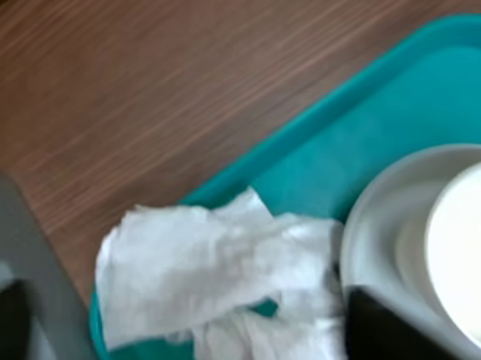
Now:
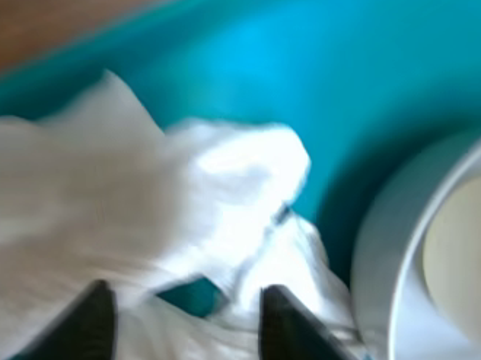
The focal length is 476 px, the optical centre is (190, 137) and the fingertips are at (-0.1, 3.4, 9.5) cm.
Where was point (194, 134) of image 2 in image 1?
[288, 219]
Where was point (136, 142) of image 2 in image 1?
[257, 221]
